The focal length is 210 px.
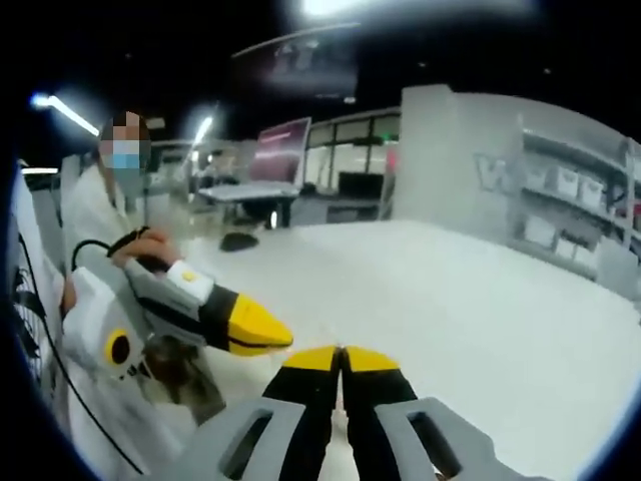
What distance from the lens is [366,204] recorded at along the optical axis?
2654 millimetres

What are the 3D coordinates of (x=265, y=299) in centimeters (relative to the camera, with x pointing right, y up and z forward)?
(-9.8, -7.3, 28.4)

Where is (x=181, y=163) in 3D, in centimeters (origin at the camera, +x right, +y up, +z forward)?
(-337.5, 186.3, 349.9)

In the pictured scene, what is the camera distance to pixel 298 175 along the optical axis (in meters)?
0.609

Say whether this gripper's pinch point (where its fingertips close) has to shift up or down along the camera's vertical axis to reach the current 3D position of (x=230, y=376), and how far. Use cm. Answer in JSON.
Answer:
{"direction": "down", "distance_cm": 5.8}

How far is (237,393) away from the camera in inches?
5.13

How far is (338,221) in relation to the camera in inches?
94.97

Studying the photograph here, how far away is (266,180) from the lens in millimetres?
723

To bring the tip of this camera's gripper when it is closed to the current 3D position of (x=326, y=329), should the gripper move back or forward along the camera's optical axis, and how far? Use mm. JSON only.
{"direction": "forward", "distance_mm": 112}

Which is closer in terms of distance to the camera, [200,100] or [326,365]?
[326,365]

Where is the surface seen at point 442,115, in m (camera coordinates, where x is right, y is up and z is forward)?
(1.435, 1.767, 2.149)

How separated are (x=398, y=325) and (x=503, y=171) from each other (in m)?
2.743

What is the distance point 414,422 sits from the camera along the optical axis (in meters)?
0.048

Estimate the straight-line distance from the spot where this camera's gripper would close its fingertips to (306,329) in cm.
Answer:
12.2

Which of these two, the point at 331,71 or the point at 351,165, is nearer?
the point at 331,71

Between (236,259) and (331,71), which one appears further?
(331,71)

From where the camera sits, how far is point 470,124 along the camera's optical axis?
6.433 ft

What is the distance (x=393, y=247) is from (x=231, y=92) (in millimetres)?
879

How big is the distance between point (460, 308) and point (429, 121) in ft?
9.456

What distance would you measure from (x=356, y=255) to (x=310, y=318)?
0.288 meters

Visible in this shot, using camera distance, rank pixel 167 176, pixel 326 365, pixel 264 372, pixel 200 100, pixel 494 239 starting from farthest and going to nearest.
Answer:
pixel 167 176 > pixel 200 100 > pixel 494 239 > pixel 264 372 > pixel 326 365

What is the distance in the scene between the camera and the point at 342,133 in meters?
3.906

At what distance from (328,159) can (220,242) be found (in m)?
4.205

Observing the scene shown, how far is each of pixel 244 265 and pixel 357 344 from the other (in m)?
0.269

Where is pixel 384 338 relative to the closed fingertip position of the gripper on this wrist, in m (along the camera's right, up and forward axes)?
(0.047, -0.051, 0.103)

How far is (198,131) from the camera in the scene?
138.59 inches

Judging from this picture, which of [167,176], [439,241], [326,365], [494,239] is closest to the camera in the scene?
[326,365]
